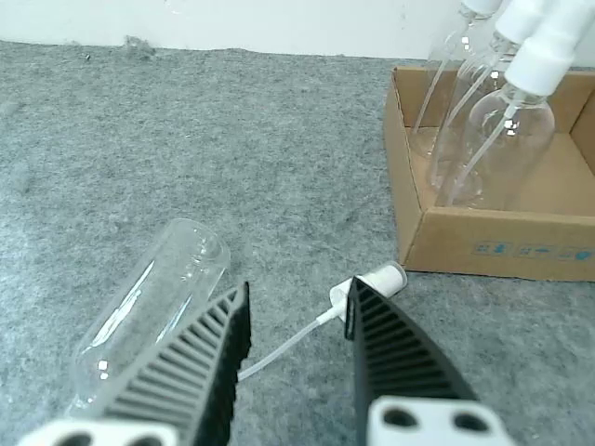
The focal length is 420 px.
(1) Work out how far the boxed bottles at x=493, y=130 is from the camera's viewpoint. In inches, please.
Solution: 8.5 inches
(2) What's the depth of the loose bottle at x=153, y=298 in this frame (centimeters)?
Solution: 22.7 centimeters
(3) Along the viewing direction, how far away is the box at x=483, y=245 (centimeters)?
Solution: 23.4 centimeters
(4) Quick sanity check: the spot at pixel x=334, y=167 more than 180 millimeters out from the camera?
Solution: Yes
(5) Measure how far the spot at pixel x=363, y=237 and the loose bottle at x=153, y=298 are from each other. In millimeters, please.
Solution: 138 millimeters
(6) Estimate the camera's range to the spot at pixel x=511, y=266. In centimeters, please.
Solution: 24.6 centimeters
